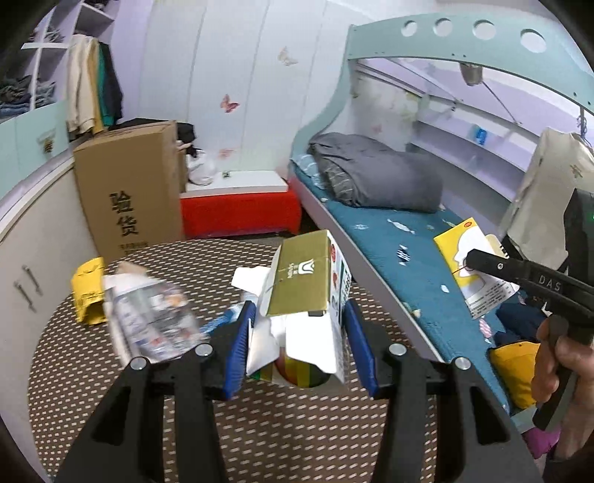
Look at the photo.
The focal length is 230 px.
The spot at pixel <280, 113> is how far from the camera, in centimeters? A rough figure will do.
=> 141 cm or so.
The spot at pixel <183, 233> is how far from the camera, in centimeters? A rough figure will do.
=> 122 cm or so.
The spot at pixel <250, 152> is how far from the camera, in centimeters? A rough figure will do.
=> 152 cm or so.
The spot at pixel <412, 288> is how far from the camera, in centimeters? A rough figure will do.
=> 79 cm or so.
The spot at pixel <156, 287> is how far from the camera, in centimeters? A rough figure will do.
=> 25 cm or so.
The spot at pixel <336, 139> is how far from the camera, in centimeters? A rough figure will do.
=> 147 cm or so.
